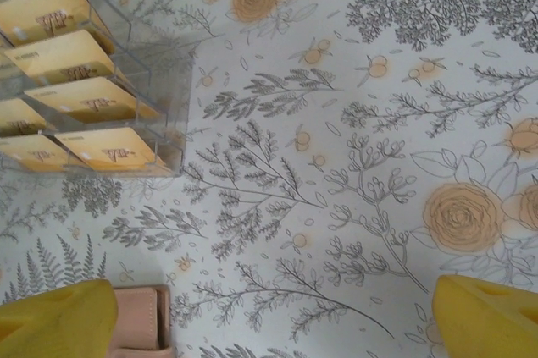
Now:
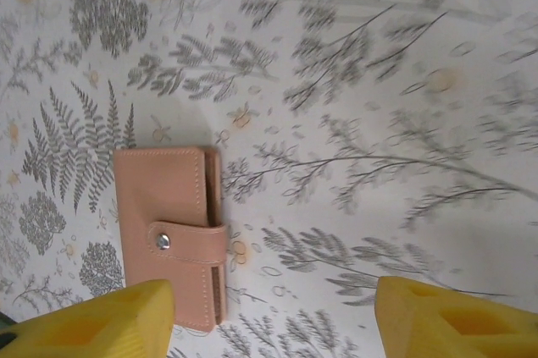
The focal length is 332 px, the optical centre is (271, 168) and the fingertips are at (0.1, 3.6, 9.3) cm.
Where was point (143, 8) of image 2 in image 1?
[118, 185]
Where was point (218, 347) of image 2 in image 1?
out of view
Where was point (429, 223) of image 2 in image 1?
[305, 335]
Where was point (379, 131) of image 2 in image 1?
[270, 272]
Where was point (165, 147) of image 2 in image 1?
[128, 287]
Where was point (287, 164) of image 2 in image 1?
[215, 297]
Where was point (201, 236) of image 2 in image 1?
out of view
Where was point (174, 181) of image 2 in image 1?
[133, 314]
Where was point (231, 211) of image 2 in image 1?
[177, 335]
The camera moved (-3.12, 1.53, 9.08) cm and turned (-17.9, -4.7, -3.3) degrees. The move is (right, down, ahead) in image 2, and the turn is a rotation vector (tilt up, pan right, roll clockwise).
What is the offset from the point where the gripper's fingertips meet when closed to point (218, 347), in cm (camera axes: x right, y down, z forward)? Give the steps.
Match in image 1: out of view, so can't triangulate
Depth ≈ 20.5 cm
Right of the camera = (x − centre x) × depth ÷ focal length = (218 − 271) × 20.5 ÷ 332 = -3.3 cm
Down from the camera = (y − centre y) × depth ÷ focal length = (347 − 168) × 20.5 ÷ 332 = 11.1 cm
Offset = (right, down, depth) − fingertips = (-3.3, 11.1, 20.5) − (0.1, 3.6, 9.3) = (-3.4, 7.5, 11.2) cm
Between the fingers? no
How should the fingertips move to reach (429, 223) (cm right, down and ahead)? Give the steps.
Match in image 1: (305, 335)
Lens distortion: small
With the camera's turn undone = (305, 335) rotated by (17.9, 4.7, 3.3) degrees = (322, 223)
Shift in x = 322 − 429 = -107 px
Pixels from centre = 322 − 271 = 51 px
Depth = (focal length × move right − pixels from centre × move ahead) ÷ shift = (332 × (-3.12) − 51 × 9.08) ÷ (-107) = (-1035.84 − 463.08) ÷ (-107) = -1498.92 ÷ (-107) = 14.0 cm
Right of the camera = (x − centre x) × depth ÷ focal length = (429 − 271) × 14.0 ÷ 332 = 6.7 cm
Down from the camera = (y − centre y) × depth ÷ focal length = (223 − 168) × 14.0 ÷ 332 = 2.3 cm
Offset = (right, down, depth) − fingertips = (6.7, 2.3, 14.0) − (0.1, 3.6, 9.3) = (6.6, -1.3, 4.7) cm
Between the fingers? no
